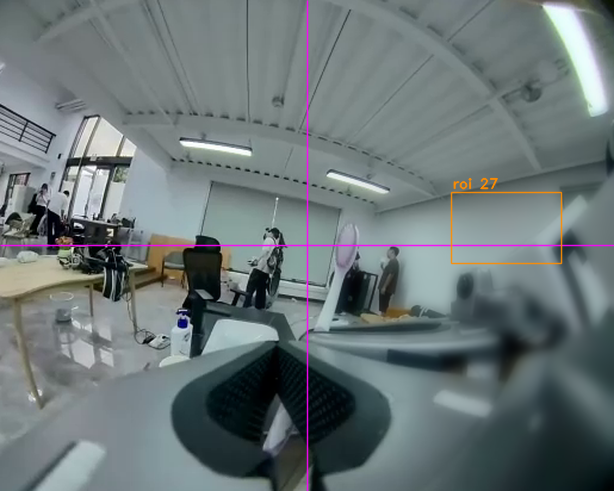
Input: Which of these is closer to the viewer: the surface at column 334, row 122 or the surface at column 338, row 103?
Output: Pretty sure it's the surface at column 338, row 103.
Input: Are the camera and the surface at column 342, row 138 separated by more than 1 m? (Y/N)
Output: Y.
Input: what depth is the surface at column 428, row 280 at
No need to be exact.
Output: Somewhere near 3.2 m.
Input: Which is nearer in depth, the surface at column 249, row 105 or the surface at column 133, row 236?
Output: The surface at column 249, row 105 is nearer the lens.
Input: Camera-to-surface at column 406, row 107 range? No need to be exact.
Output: 1.7 m from the camera.
